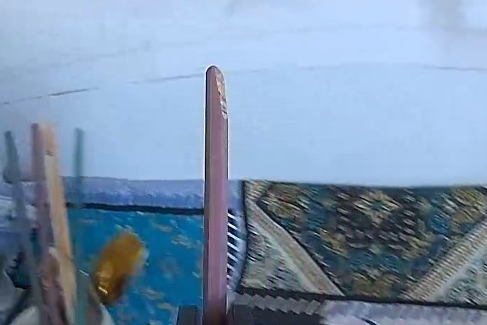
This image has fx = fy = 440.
Would a computed width ratio of the amber tape roll over the patterned blue cloth at [381, 234] above one be a mistake?
=> Yes
Which one is the better candidate to cover up the other by being placed over it, the amber tape roll or the patterned blue cloth at [381, 234]?
=> The patterned blue cloth
